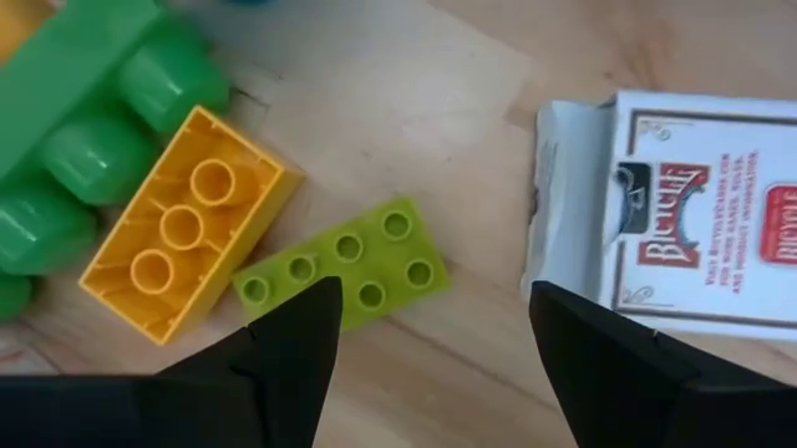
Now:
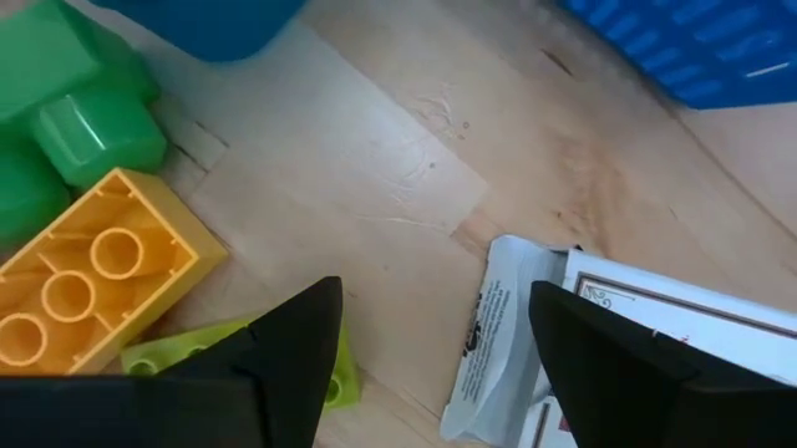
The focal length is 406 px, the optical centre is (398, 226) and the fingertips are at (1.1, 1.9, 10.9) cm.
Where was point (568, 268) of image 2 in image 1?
[619, 108]
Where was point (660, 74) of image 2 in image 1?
out of view
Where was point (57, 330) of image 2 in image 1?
[180, 258]
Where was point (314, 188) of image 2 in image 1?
[367, 101]
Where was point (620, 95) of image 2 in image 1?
out of view
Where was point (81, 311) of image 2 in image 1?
[195, 239]
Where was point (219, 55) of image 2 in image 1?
out of view
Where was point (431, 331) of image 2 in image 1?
[497, 208]
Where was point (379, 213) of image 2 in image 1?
[431, 112]
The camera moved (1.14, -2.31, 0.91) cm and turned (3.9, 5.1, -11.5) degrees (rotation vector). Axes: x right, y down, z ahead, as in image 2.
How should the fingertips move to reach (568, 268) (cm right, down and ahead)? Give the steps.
Same point in image 1: (619, 108)
Lens distortion: small
Corrected for the turn = (619, 108) rotated by (-3.9, -5.1, 11.5) degrees = (587, 182)
Shift in y = 182 - 268 = -86 px
Pixels from centre = 182 - 226 = -44 px
Depth = (focal length * move down - pixels from centre * move ahead) / shift = (406 * (-2.31) - (-44) * 0.91) / (-86) = (-937.86 - (-40.04)) / (-86) = -897.82 / (-86) = 10.4 cm
Right of the camera = (x - centre x) * depth / focal length = (568 - 398) * 10.4 / 406 = 4.4 cm
Down from the camera = (y - centre y) * depth / focal length = (268 - 226) * 10.4 / 406 = 1.1 cm
Offset = (right, down, depth) - fingertips = (4.4, 1.1, 10.4) - (1.1, 1.9, 10.9) = (3.3, -0.8, -0.5) cm
Between the fingers? maybe
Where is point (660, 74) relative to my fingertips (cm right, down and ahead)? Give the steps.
Same point in image 1: out of view, so can't triangulate
Estimated depth ≈ 12.0 cm
Right of the camera ≈ 7.9 cm
Down from the camera ≈ -4.6 cm
Offset = (right, down, depth) - fingertips = (7.9, -4.6, 12.0) - (1.1, 1.9, 10.9) = (6.8, -6.5, 1.1) cm
Between the fingers? no
